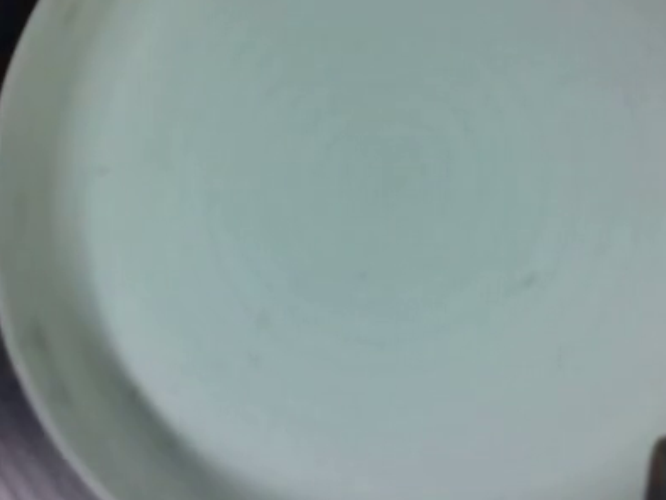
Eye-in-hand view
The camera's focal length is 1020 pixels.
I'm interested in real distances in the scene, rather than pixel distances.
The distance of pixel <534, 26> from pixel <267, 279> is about 3 inches.
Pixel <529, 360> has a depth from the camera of 9 inches.
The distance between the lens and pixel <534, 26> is 10 inches.
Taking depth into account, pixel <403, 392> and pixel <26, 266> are 4 inches apart.
